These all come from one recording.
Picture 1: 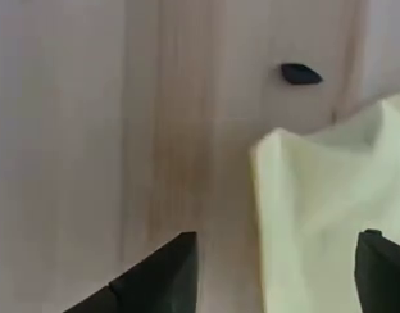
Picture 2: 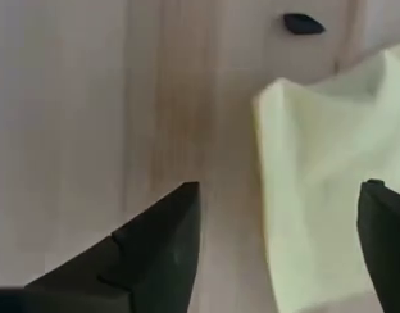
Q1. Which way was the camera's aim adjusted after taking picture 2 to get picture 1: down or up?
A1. up

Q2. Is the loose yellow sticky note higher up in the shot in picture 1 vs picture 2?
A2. no

